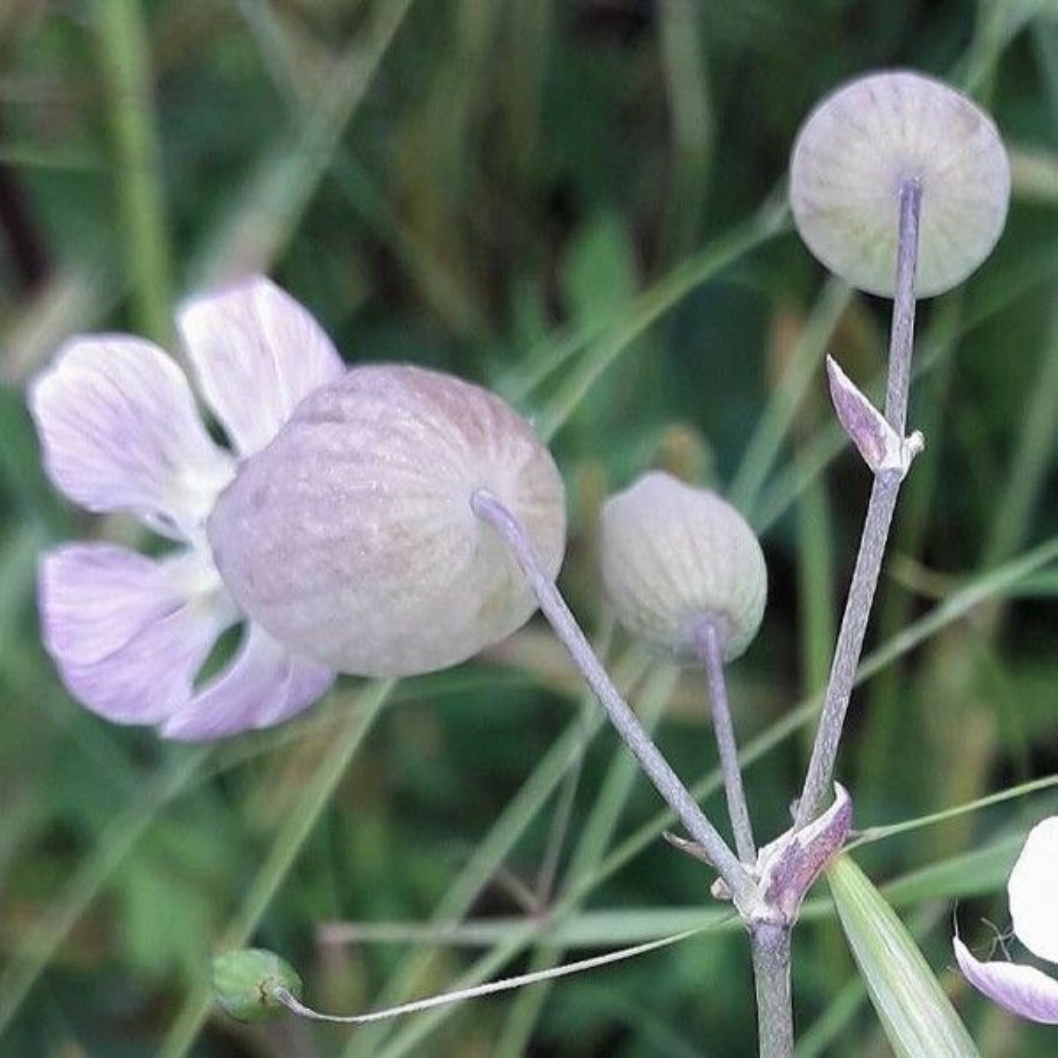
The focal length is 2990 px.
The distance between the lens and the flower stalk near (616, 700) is 100 mm.
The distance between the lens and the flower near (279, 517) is 107 mm.
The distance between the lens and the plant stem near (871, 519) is 100 mm.
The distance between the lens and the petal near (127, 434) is 121 mm.
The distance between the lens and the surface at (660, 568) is 112 mm.
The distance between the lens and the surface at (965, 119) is 111 mm.
